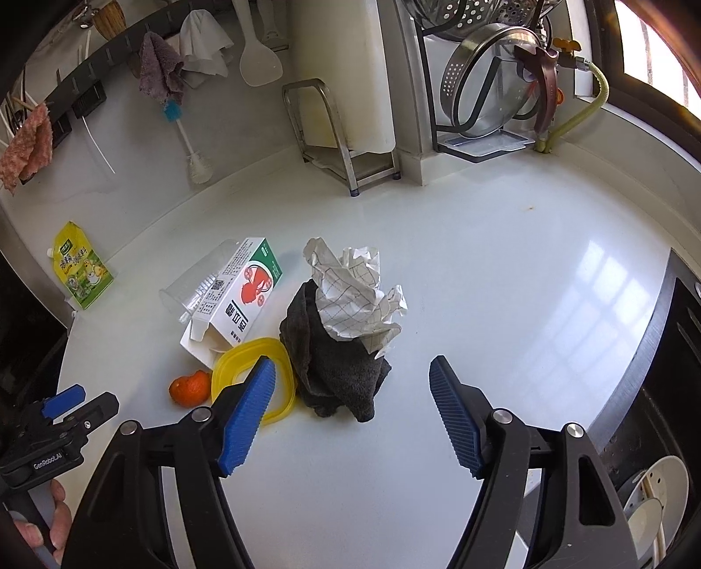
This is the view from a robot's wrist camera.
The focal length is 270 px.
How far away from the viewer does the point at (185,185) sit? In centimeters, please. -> Close to 41.4 cm.
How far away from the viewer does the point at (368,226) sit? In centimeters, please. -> Close to 29.9 cm.
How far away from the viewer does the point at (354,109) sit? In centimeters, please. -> Close to 23.6 cm.
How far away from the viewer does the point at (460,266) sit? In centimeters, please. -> Close to 23.4 cm.
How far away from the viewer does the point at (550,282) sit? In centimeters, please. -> Close to 20.0 cm.
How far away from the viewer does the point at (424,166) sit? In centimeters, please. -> Close to 31.5 cm.
